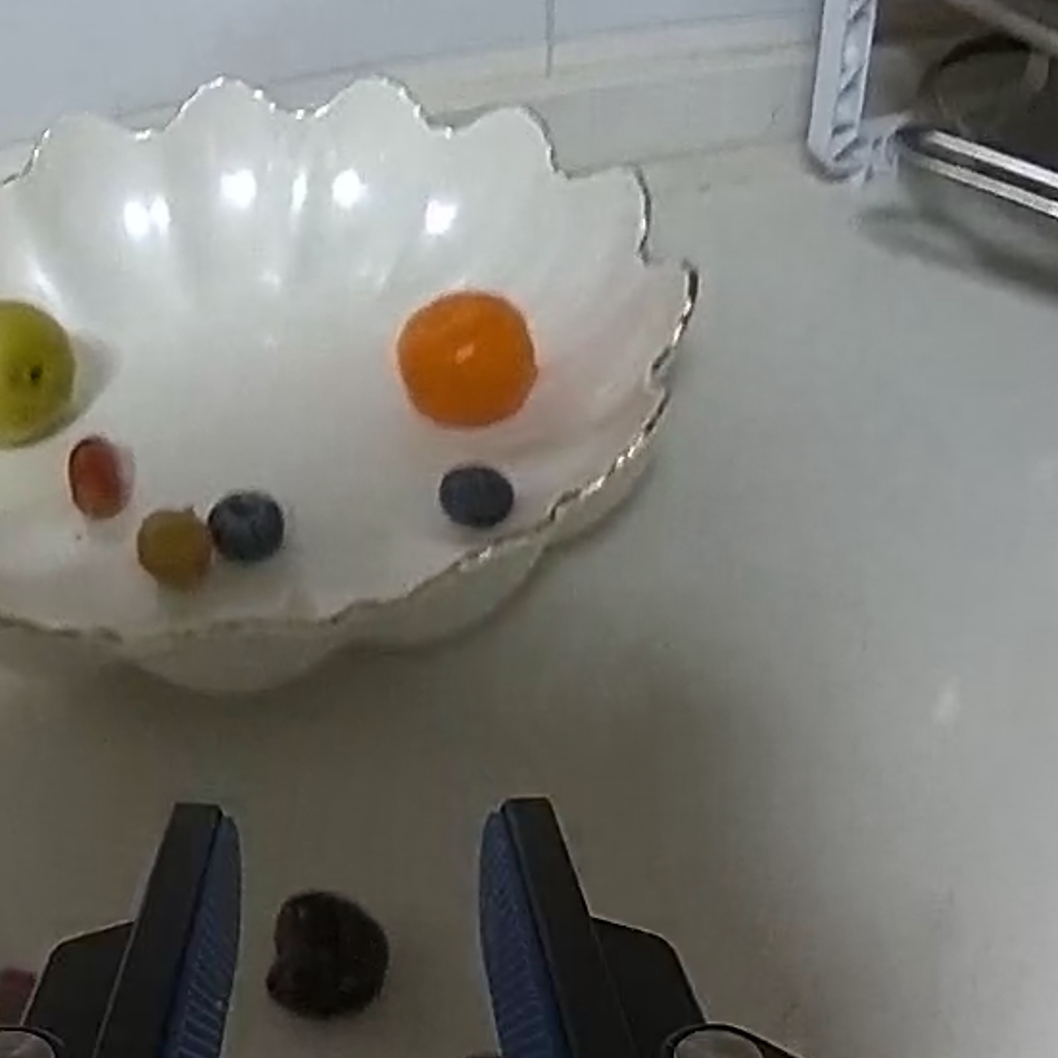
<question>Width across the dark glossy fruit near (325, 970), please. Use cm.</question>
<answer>Approximately 2.5 cm</answer>
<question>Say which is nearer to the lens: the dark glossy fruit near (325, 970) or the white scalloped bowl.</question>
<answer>The dark glossy fruit</answer>
